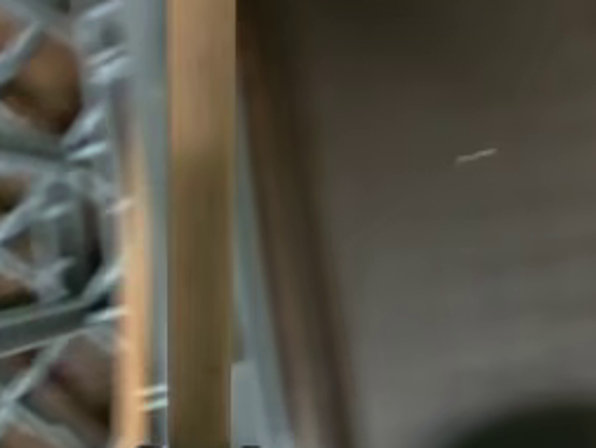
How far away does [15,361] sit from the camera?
262 mm

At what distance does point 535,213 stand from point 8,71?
0.186 meters

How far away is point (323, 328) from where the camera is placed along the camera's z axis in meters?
0.262

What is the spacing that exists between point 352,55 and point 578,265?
10.0 cm

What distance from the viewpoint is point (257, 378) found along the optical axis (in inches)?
10.30

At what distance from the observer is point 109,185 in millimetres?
259

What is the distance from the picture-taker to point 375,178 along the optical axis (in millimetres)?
262

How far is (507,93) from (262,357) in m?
0.119

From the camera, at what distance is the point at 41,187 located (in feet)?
0.850

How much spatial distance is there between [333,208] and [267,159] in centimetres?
2.8

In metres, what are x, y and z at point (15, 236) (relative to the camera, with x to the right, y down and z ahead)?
(-0.100, 0.005, 0.259)

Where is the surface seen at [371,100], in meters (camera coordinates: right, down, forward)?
(0.023, -0.042, 0.263)

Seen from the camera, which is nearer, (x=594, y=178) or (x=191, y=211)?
(x=191, y=211)

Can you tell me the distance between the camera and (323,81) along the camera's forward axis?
0.866 ft

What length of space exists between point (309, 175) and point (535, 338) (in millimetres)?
89

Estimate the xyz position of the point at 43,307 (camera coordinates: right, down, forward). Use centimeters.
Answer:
(-8.9, 2.9, 25.9)

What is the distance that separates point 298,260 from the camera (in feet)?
0.861

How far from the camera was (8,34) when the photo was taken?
0.263m

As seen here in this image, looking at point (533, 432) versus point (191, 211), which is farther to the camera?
point (533, 432)

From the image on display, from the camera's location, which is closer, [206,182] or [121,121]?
[206,182]

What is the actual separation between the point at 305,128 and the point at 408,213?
0.045 m
